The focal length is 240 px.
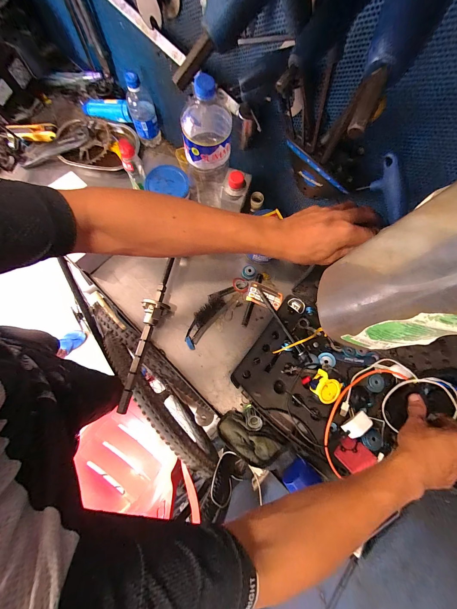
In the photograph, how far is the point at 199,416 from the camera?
3.540 ft

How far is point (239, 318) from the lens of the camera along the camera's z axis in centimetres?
58.3

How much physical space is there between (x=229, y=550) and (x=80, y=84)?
3.514 feet

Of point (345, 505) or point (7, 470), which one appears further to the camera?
point (345, 505)

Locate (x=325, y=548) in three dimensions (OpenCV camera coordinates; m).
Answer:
(0.110, 0.278, 0.273)

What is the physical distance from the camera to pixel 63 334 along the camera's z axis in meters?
1.30

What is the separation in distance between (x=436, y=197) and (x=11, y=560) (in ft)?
1.13

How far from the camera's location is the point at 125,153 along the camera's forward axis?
1.670ft

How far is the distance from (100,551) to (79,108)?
0.97m

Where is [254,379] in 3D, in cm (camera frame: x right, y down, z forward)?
(5.4, 16.0, 50.6)

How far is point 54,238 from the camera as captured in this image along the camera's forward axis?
0.810ft

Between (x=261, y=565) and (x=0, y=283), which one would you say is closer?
(x=261, y=565)

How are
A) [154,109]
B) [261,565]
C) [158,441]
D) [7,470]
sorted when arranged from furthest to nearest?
[158,441]
[154,109]
[261,565]
[7,470]

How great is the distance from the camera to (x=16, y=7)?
705 millimetres

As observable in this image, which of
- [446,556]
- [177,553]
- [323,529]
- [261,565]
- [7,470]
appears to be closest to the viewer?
[7,470]

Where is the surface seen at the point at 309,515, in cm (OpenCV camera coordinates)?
(10.1, 26.3, 29.7)

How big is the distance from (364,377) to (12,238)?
60.4 centimetres

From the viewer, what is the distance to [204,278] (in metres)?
0.65

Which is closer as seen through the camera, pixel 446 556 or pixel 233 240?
pixel 233 240

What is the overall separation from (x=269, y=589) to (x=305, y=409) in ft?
0.92

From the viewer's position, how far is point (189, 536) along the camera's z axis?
252 mm

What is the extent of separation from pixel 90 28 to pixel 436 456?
111.4cm

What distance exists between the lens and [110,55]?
0.65 metres
